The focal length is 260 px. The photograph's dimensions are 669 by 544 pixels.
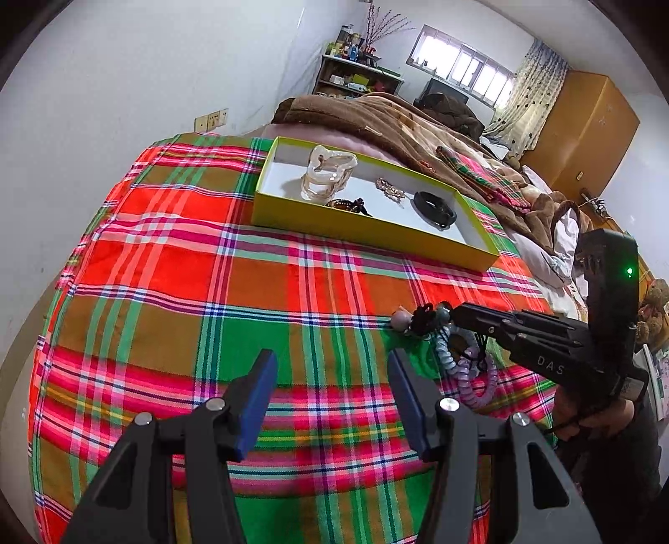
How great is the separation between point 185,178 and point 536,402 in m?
0.440

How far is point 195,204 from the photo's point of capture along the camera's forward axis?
207 mm

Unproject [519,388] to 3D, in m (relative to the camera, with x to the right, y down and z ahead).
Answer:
(0.185, 0.099, 0.188)

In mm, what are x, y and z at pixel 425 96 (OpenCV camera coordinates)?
(896, -1808, 1808)

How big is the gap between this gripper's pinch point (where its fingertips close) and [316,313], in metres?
0.052

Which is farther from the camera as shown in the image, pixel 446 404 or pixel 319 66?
pixel 319 66

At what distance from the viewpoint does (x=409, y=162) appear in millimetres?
500

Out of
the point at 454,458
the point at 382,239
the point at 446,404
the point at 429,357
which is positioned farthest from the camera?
the point at 382,239

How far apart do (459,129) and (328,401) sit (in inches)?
98.75

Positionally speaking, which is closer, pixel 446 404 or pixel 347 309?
pixel 446 404

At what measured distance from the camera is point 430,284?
0.234 m

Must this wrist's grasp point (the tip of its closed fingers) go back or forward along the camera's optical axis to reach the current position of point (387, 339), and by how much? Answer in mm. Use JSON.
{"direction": "forward", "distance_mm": 50}

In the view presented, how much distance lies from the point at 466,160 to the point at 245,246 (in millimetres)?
960

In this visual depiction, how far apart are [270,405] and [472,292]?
0.230 metres

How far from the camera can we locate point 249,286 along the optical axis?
175mm

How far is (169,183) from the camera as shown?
21.6cm

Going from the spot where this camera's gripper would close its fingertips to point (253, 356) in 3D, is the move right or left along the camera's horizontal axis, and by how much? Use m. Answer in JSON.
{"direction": "left", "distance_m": 0.046}

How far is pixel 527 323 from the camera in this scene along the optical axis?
17.8cm

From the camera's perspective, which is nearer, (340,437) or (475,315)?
(340,437)

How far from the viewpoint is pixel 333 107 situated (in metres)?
0.482

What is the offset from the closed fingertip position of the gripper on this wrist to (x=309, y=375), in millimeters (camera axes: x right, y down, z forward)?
(-12, 18, 18)

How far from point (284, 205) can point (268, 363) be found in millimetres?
138

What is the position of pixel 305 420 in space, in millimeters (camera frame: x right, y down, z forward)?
(-14, 75, 132)

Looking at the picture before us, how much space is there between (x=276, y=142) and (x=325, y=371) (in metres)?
0.270

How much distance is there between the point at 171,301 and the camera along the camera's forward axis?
14.6cm

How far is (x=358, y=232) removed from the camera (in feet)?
0.745

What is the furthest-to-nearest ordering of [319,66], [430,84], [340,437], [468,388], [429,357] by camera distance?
[430,84]
[319,66]
[429,357]
[468,388]
[340,437]
